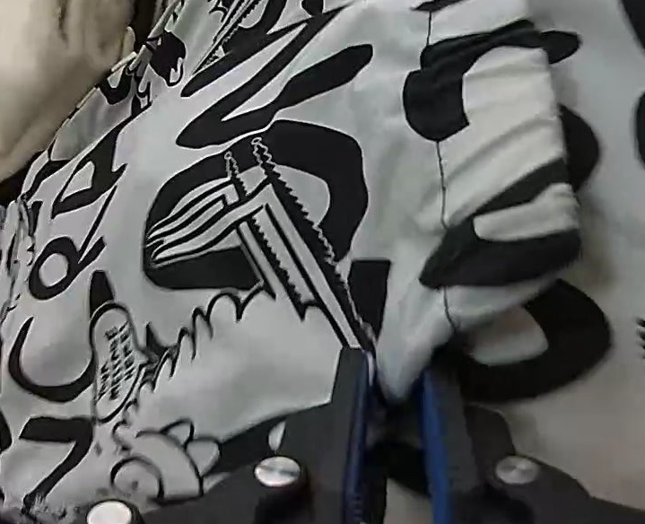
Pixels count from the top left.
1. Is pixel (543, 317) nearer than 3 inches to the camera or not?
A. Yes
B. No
B
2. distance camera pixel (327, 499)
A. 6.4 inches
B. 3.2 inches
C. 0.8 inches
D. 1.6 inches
B
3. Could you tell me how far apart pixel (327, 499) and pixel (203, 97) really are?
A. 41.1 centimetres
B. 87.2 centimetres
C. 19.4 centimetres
C
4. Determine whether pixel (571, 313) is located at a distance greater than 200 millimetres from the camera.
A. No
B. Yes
A
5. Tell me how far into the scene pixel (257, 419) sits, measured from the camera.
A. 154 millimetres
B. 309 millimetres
A
